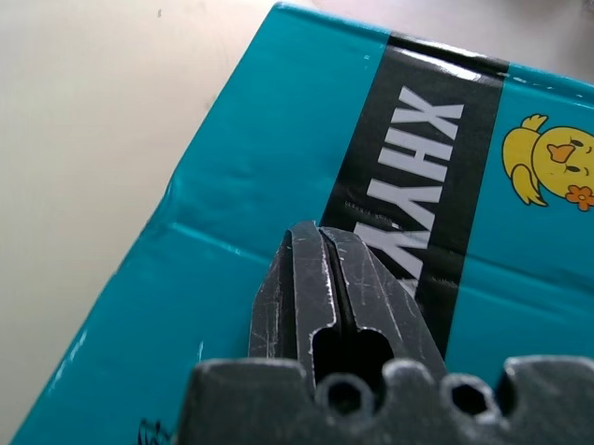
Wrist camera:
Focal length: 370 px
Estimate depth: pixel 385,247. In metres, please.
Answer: 0.116
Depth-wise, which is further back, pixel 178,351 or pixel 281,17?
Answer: pixel 281,17
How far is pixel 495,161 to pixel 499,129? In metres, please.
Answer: 0.014
